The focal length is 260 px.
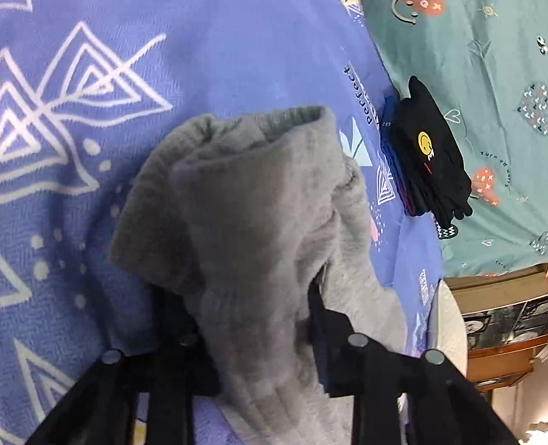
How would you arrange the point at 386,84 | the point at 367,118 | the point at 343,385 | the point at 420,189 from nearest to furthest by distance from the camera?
the point at 343,385 → the point at 367,118 → the point at 420,189 → the point at 386,84

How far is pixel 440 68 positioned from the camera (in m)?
0.434

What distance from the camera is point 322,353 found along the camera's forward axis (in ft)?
0.262

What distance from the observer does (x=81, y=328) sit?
7.6 cm

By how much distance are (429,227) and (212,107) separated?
73.4 centimetres

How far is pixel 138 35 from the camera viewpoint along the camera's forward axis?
0.335 ft

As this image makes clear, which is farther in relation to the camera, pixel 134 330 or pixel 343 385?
pixel 134 330

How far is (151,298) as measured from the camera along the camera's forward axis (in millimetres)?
103

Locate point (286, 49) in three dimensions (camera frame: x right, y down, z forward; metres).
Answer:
(0.014, -0.182, 0.230)

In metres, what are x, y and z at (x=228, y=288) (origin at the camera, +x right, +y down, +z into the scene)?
(-0.016, 0.022, 0.085)

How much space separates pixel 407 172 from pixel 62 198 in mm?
480

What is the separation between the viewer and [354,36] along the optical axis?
38.1cm

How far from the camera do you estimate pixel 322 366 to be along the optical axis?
0.251 feet

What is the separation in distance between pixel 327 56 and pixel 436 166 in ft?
0.894

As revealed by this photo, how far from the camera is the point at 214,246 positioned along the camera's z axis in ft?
0.273

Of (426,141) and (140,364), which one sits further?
(426,141)

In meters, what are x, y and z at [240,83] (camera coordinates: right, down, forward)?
(-0.025, -0.104, 0.173)

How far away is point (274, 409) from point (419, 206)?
0.497 meters

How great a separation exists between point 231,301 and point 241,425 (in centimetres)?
6.4

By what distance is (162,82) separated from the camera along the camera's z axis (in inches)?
4.58

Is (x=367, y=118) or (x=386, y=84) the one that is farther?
(x=386, y=84)

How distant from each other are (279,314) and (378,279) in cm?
31.6

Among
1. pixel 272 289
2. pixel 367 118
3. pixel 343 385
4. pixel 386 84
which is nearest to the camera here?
pixel 343 385
